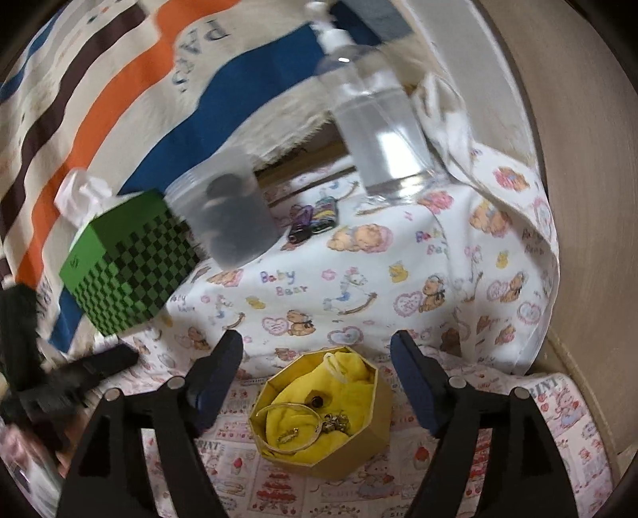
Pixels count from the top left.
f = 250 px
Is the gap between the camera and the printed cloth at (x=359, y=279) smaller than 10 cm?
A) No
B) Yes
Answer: A) No
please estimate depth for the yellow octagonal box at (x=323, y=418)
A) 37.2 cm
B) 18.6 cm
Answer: B) 18.6 cm
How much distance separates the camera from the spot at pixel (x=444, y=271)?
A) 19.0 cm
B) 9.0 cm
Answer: A) 19.0 cm
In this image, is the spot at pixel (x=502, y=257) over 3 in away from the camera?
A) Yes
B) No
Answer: A) Yes
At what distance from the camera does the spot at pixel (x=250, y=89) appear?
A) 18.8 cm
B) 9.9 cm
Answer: A) 18.8 cm
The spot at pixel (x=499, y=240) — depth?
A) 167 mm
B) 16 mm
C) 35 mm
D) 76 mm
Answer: A) 167 mm
